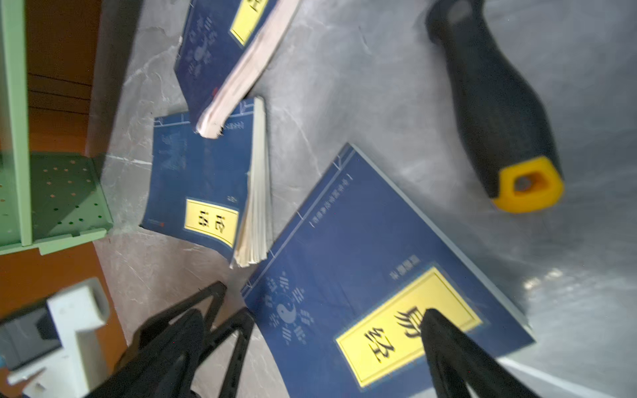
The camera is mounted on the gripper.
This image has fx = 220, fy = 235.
- On the image's horizontal axis, does the yellow label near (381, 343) fall left or right of the blue book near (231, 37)?
- right
- Does the gripper overshoot the yellow label with its fingertips when it advances 5 cm in its pointing direction?
- yes
- Vertically in the image, from the blue book to the yellow label: up or down?
- down
